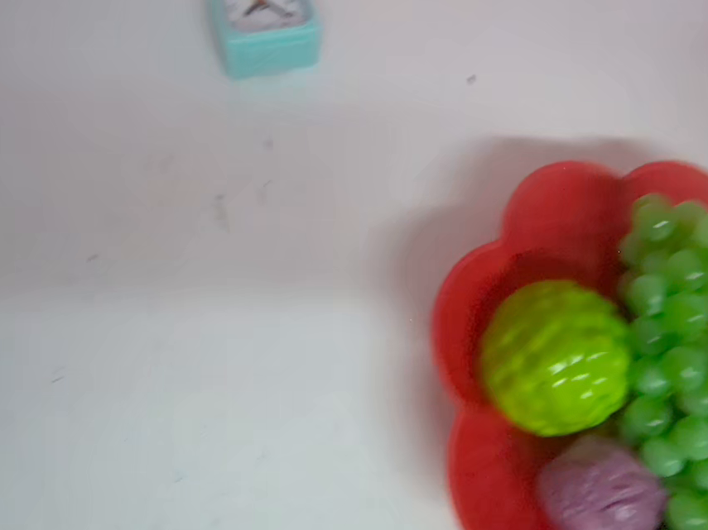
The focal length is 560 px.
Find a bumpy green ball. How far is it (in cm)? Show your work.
Pixel: (554, 345)
Edges: (480, 358), (629, 358)
Size in pixels = 629 - 480 = 149 px
True size: about 7.2 cm
Depth = focal length * true size / size in pixels = 560 * 7.2 / 149 = 27.1 cm
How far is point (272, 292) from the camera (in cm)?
31.7
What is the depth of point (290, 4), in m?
0.340
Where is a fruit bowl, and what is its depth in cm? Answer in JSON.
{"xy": [565, 217], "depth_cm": 32.8}
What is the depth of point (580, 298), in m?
0.280
